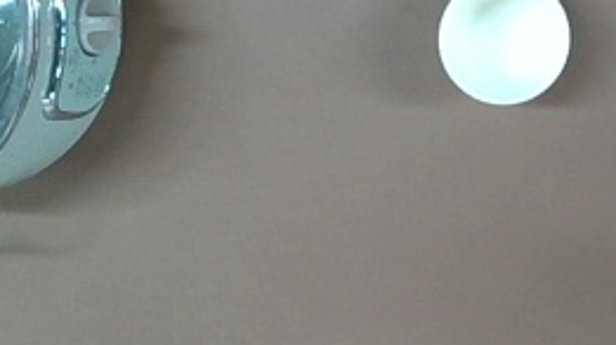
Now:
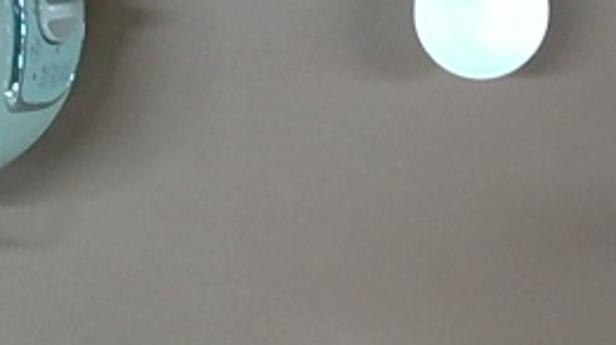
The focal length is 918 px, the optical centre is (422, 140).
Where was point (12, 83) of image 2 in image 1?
[50, 92]
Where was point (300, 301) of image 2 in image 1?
[317, 319]
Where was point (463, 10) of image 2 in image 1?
[487, 38]
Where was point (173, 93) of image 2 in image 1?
[202, 109]
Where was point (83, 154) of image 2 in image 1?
[113, 166]
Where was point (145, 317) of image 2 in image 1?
[164, 328]
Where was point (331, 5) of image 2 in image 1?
[359, 30]
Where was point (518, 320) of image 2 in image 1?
out of view
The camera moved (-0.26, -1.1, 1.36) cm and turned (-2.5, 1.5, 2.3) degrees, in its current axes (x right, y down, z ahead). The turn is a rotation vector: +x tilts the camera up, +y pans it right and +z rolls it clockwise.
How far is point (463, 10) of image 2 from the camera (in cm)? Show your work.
Same point in image 1: (487, 38)
Lens distortion: small
Without the rotation = (487, 38) rotated by (2.5, -1.5, -2.3) degrees = (458, -5)
Disparity in y = -5 − 10 = -15 px
Pixels from centre = -5 − 140 = -145 px
Depth = (focal length × move down − pixels from centre × move ahead) ÷ disparity = (918 × (-1.1) − (-145) × 1.36) ÷ (-15) = (-1009.8 − (-197.2)) ÷ (-15) = -812.6 ÷ (-15) = 54.2 cm
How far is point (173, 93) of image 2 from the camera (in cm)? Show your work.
Same point in image 1: (202, 109)
Lens distortion: small
Without the rotation = (202, 109) rotated by (2.5, -1.5, -2.3) degrees = (174, 78)
Disparity in y = 78 − 93 = -15 px
Pixels from centre = 78 − 140 = -62 px
Depth = (focal length × move down − pixels from centre × move ahead) ÷ disparity = (918 × (-1.1) − (-62) × 1.36) ÷ (-15) = (-1009.8 − (-84.32)) ÷ (-15) = -925.48 ÷ (-15) = 61.7 cm
